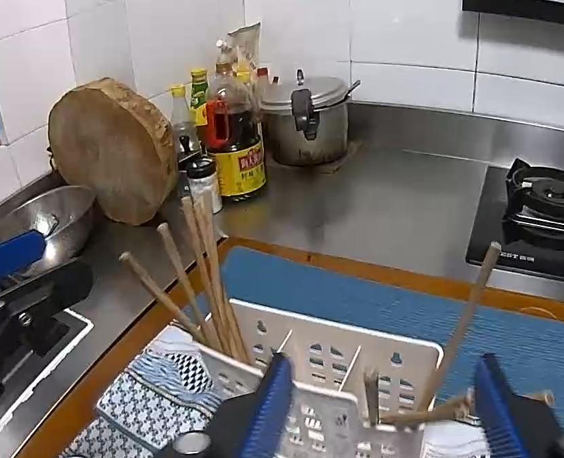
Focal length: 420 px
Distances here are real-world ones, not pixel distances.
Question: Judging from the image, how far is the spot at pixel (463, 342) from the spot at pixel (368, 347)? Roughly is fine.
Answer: 8 in.

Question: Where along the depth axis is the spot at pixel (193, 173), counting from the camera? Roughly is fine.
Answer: 33 in.

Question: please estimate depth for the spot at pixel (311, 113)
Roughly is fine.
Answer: 34 in.

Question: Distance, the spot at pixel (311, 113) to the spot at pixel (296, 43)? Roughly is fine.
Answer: 14 in.

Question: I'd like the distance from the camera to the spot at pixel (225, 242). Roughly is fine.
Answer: 30 in.

